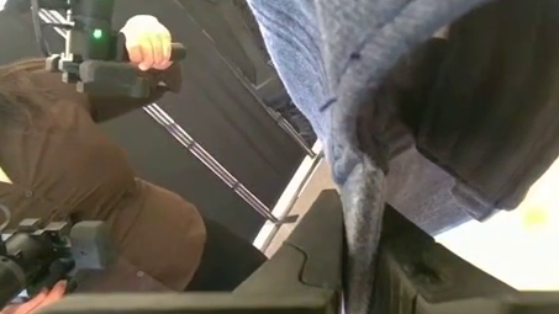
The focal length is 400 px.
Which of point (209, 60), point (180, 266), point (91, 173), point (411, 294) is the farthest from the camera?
point (209, 60)

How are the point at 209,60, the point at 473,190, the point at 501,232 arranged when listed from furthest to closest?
the point at 209,60 > the point at 501,232 > the point at 473,190

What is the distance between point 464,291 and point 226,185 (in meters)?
2.48

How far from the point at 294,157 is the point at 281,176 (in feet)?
0.56

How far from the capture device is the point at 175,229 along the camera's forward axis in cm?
82.1

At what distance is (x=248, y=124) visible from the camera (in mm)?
2604

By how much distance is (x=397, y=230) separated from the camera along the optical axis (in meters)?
0.08

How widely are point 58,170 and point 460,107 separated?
0.68 m

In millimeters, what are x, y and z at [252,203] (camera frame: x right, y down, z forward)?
(-169, 300, 2593)

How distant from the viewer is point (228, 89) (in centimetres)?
253.3

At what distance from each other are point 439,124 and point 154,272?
753 mm

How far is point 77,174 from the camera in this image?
0.68m

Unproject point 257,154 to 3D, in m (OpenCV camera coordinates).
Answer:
(-0.140, -0.018, 2.631)

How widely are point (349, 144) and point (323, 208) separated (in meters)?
0.02

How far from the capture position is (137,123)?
224.7 centimetres

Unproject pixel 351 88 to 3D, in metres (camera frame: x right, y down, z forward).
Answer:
(0.012, -0.012, 0.067)

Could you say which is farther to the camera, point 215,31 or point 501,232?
point 215,31

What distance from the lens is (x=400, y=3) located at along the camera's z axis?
0.06 m

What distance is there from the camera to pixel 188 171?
93.87 inches

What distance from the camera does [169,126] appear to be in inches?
92.06

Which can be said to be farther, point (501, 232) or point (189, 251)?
point (189, 251)

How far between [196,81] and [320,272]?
8.081 feet

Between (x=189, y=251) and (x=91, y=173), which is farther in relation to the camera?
(x=189, y=251)
